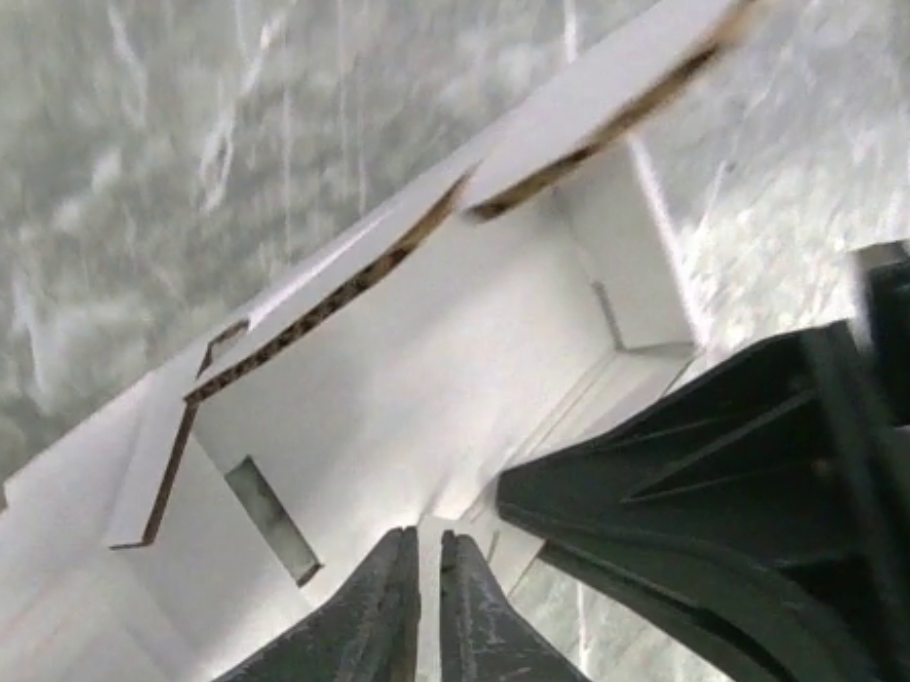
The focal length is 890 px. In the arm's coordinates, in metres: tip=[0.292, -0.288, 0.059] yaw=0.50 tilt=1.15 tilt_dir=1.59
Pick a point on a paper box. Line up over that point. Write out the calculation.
Paper box: pixel (420, 356)
Where the gripper would land: (277, 536)
Error right in the image ≈ 0.036 m
Error up in the image ≈ 0.041 m
Image right, in the arm's axes = (cos(yaw), sin(yaw)) = (cos(0.50), sin(0.50)) = (0.878, 0.479)
Image up, in the arm's axes = (-sin(yaw), cos(yaw)) = (-0.479, 0.878)
Move = error right × image right + error up × image up = 0.036 × (0.878, 0.479) + 0.041 × (-0.479, 0.878) = (0.012, 0.053) m
New position = tip + move = (0.292, -0.288) + (0.012, 0.053) = (0.304, -0.235) m
Length of the move = √(0.012² + 0.053²) = 0.054 m
Already lined up (within 0.02 m)? 0.054 ≥ 0.02, so no
